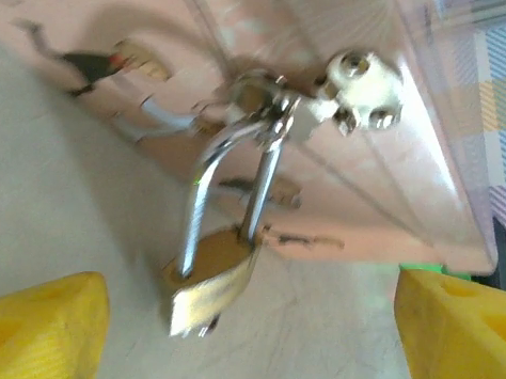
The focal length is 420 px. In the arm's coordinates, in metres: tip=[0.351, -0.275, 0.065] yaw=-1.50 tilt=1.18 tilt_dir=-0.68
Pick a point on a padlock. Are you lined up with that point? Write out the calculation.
Padlock: pixel (212, 281)
Spot straight below the gripper: (176, 291)
Offset right in the image ≈ 0.008 m
Offset up in the image ≈ 0.002 m
Image right, in the arm's axes = (cos(yaw), sin(yaw)) = (cos(-1.50), sin(-1.50)) = (0.071, -0.997)
Image up, in the arm's axes = (-sin(yaw), cos(yaw)) = (0.997, 0.071)
Move = offset right · image right + offset up · image up = 0.008 · (0.071, -0.997) + 0.002 · (0.997, 0.071) = (0.003, -0.008) m
Target = tip + move = (0.351, -0.275) + (0.003, -0.008) = (0.354, -0.283) m
Length of the move = √(0.003² + (-0.008)²) = 0.009 m
Lined up (within 0.02 m)? 0.009 < 0.02, so yes
